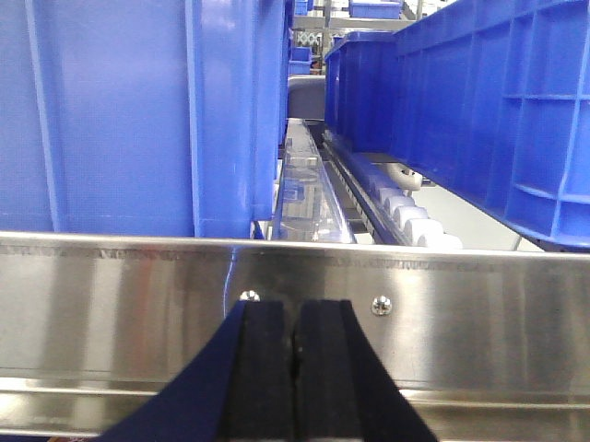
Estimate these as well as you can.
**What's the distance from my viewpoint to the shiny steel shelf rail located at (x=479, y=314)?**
About 0.203 metres

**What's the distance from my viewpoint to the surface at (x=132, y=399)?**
About 0.211 metres

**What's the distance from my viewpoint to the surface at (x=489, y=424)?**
About 0.228 metres

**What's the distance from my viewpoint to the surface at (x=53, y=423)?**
About 0.188 metres

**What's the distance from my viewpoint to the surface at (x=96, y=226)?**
About 0.223 metres

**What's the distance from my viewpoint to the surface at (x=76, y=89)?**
About 0.216 metres

